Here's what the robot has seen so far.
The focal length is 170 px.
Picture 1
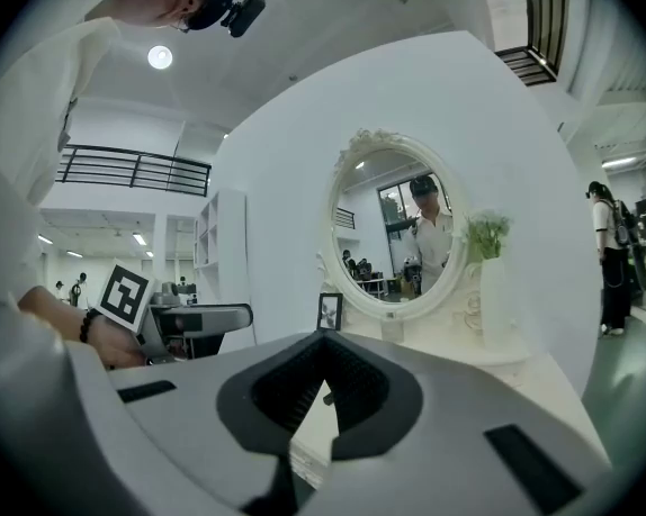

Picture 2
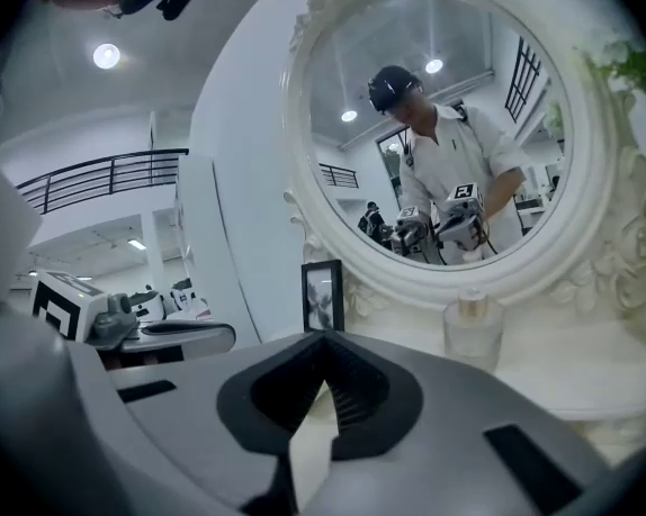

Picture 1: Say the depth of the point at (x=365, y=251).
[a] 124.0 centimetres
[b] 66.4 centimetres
[b]
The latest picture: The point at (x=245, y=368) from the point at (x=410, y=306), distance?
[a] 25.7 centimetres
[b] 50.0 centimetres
[a]
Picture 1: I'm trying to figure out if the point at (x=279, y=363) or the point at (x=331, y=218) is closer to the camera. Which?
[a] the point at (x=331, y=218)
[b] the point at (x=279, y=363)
[b]
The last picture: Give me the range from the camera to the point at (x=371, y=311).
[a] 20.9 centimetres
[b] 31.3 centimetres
[b]
